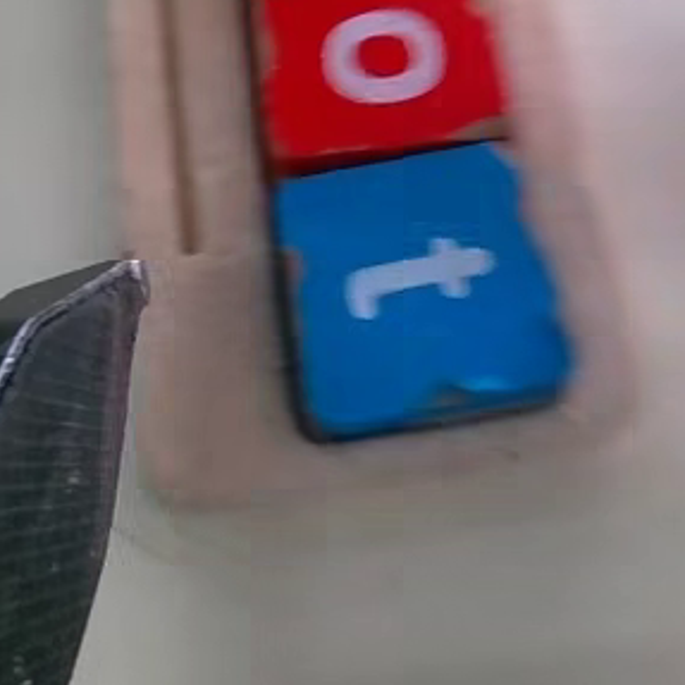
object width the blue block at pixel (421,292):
3 cm
